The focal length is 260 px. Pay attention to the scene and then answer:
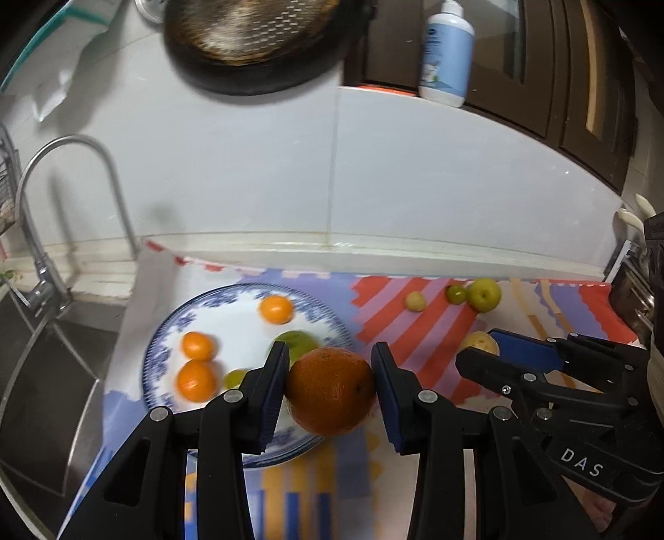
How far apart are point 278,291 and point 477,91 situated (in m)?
0.403

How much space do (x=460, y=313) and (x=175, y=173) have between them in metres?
0.413

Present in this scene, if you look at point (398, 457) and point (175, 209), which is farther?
point (175, 209)

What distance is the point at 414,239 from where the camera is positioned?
0.337 metres

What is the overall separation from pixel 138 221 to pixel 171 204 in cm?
7.4

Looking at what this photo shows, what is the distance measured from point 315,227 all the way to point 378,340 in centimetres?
15.9

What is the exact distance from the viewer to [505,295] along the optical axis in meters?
0.338

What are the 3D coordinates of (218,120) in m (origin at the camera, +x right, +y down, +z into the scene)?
(-0.127, -0.171, 0.234)

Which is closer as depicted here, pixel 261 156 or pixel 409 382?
pixel 409 382

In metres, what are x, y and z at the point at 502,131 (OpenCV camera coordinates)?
(0.215, -0.179, 0.239)

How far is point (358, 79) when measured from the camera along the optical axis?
26.6 cm

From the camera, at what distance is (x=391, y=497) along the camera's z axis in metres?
0.136

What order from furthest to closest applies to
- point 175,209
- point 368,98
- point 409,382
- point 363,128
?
1. point 175,209
2. point 363,128
3. point 368,98
4. point 409,382

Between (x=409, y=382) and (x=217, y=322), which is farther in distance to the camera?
(x=217, y=322)

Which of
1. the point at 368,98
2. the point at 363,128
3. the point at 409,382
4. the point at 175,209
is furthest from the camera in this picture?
the point at 175,209

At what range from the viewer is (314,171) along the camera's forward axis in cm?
27.9

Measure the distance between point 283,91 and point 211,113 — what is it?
0.278ft

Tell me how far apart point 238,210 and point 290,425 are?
252 millimetres

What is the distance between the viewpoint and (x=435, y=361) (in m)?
0.247

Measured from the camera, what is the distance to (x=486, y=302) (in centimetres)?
29.1

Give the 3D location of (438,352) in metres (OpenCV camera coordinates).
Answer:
(0.118, 0.090, 0.257)

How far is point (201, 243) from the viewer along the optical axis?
32.1 cm

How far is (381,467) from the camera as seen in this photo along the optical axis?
0.519ft
